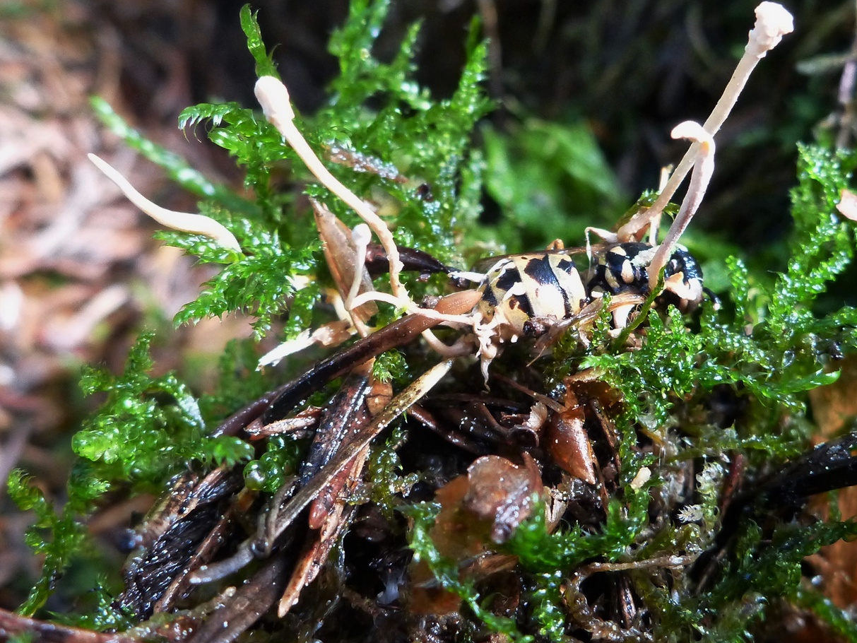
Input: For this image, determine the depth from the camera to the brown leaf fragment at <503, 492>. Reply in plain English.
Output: Looking through the camera, the brown leaf fragment at <503, 492> is about 0.049 m away.
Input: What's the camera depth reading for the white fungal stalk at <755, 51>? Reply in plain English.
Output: In camera coordinates, the white fungal stalk at <755, 51> has a depth of 0.047 m.
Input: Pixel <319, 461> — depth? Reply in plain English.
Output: Relative to the camera, pixel <319, 461> sits at a depth of 0.055 m.
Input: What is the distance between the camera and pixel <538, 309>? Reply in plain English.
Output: In this image, the depth of pixel <538, 309> is roughly 0.056 m.
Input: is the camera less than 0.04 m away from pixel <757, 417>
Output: no
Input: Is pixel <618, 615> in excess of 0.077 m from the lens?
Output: no
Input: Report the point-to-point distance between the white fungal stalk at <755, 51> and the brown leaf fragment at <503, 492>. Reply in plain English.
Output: The distance separating the white fungal stalk at <755, 51> and the brown leaf fragment at <503, 492> is roughly 0.031 m.
